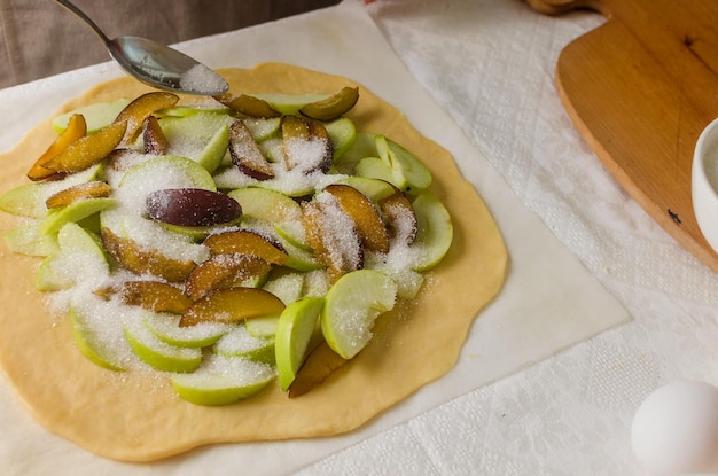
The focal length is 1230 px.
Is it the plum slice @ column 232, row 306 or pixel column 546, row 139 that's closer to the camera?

plum slice @ column 232, row 306

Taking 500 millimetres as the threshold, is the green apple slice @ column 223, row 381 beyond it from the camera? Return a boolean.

true

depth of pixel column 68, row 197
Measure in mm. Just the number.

756

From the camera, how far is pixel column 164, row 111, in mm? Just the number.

828

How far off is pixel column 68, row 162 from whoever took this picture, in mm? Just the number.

779

